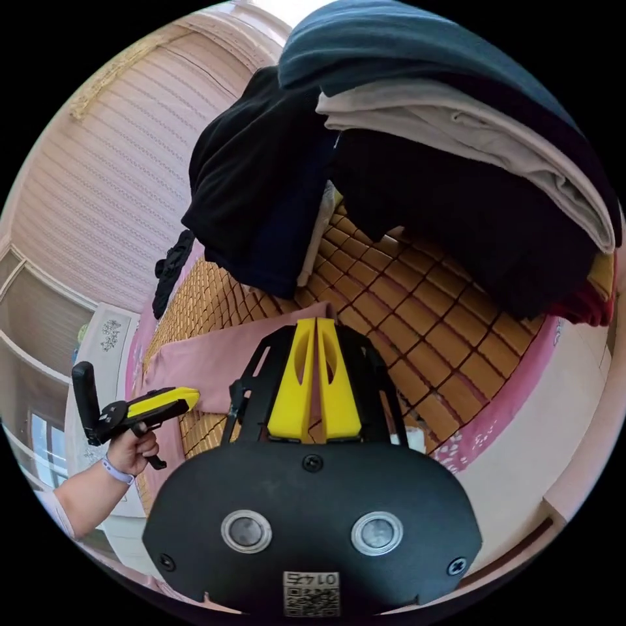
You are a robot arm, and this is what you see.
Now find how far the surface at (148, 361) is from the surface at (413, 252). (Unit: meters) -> 0.977 meters
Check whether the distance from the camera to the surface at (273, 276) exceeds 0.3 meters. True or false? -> false
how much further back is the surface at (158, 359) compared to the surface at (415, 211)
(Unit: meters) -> 0.357 meters
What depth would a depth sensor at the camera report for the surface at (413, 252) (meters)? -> 0.164 meters
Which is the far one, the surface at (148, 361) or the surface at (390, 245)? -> the surface at (148, 361)
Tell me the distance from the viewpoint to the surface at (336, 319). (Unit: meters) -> 0.186 meters
